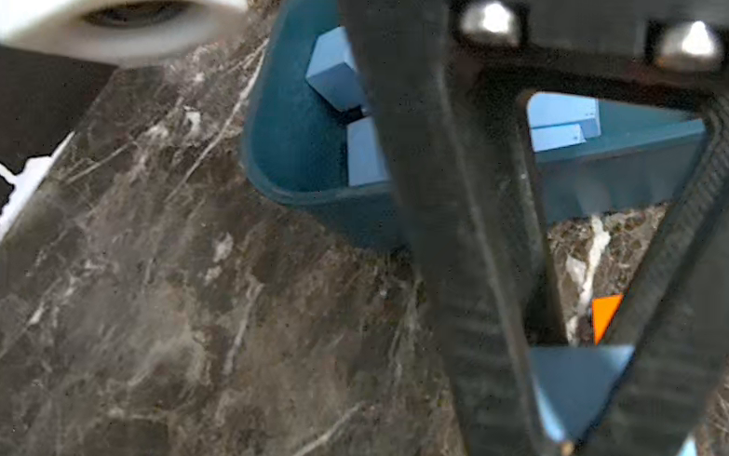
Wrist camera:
How far away from the viewer does the spot at column 384, row 363 sit in millimetres? Return JSON. Answer: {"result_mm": 294}
Using depth, how far is the spot at column 36, row 316 from the spot at column 123, row 439 in millimetres? Return JSON. Answer: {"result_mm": 107}
How far away does the spot at column 332, row 324 sit from the point where this was shot in millimetres? Return JSON. Answer: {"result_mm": 316}
Say the depth of the spot at column 123, row 439. I need it in millimetres. Return JSON. Answer: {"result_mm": 341}
Range to the spot at column 421, row 13 in millimetres? Return JSON. Answer: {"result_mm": 63}
Based on this photo, what's the distance between the spot at column 384, row 363 and the spot at column 192, row 90 in millimetres? Return JSON. Answer: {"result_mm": 252}
The spot at column 398, row 99 or the spot at column 192, row 90: which one is nearer the camera? Return JSON. Answer: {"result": "spot at column 398, row 99"}
